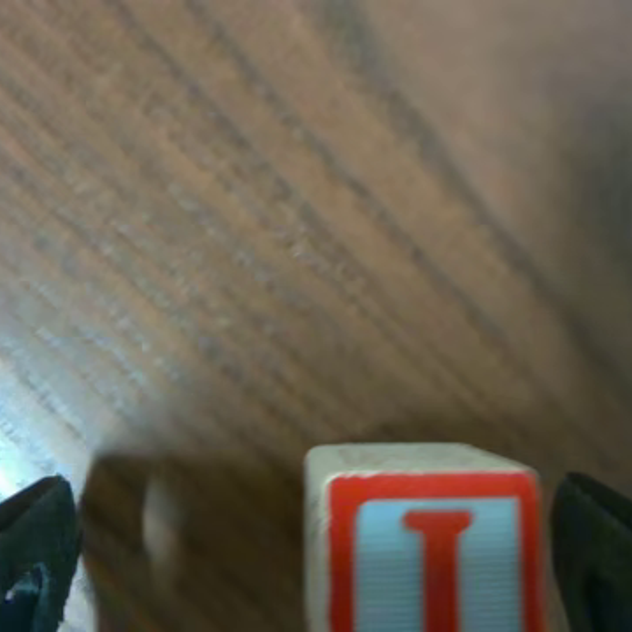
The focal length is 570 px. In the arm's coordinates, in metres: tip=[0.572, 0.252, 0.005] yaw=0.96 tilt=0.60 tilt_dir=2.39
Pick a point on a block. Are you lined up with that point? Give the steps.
Block: at (422, 543)
Where the gripper would land, going straight down: (304, 522)
Offset right in the picture ~ 0.015 m
Offset up in the picture ~ 0.002 m
Picture right, in the arm's axes = (cos(yaw), sin(yaw)) = (cos(0.96), sin(0.96)) = (0.574, 0.819)
Picture up, in the arm's axes = (-sin(yaw), cos(yaw)) = (-0.819, 0.574)
Move = offset right * picture right + offset up * picture up = 0.015 * (0.574, 0.819) + 0.002 * (-0.819, 0.574) = (0.007, 0.013) m
New position = tip + move = (0.572, 0.252) + (0.007, 0.013) = (0.579, 0.265) m
Length of the move = sqrt(0.007**2 + 0.013**2) = 0.015 m
Lined up (within 0.02 m)? 0.015 < 0.02, so yes
